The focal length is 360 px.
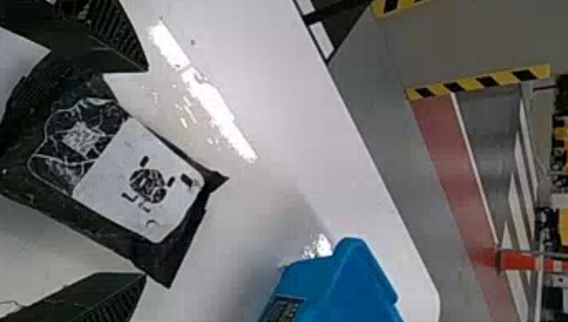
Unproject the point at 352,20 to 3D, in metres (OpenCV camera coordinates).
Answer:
(0.381, -0.779, 2.022)

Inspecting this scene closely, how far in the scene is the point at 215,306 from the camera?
0.285 metres

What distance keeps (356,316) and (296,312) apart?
13.6cm

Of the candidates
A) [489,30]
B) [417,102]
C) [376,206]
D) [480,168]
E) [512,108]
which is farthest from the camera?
[512,108]

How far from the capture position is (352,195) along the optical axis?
0.453m

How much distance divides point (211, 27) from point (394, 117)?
86.79 inches

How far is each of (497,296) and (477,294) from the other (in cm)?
89.4

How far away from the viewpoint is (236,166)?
31.0 centimetres

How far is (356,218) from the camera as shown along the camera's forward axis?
1.491ft

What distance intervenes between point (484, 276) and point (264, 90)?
172.14 inches

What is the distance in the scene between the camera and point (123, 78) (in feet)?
0.786

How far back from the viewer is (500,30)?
6.434 ft

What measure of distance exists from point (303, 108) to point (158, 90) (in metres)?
0.167

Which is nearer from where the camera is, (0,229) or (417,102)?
(0,229)

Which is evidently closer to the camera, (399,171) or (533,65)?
(533,65)

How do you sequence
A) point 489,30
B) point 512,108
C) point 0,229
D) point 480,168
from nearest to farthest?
point 0,229 → point 489,30 → point 480,168 → point 512,108

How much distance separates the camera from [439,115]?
9.826 ft

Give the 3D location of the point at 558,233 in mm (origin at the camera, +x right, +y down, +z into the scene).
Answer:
(5076, 1340, 6625)

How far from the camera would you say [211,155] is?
0.953ft

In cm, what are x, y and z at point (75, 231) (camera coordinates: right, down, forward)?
(-11.8, 4.0, 20.0)

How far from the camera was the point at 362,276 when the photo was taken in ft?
1.113

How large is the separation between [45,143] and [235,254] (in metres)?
0.175
